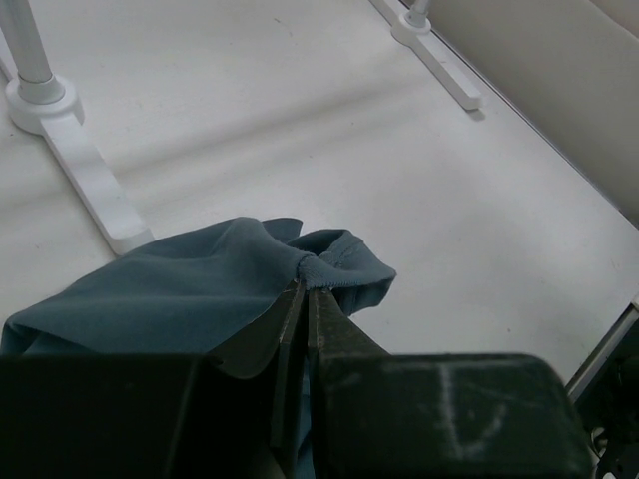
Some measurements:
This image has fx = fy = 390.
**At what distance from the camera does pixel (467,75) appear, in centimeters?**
63.2 centimeters

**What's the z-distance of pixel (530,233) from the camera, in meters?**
0.483 meters

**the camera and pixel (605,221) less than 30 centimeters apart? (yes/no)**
no

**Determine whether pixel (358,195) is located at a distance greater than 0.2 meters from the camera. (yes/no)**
yes

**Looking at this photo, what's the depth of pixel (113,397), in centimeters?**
3.1 centimeters

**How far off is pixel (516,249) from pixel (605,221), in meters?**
0.184 meters

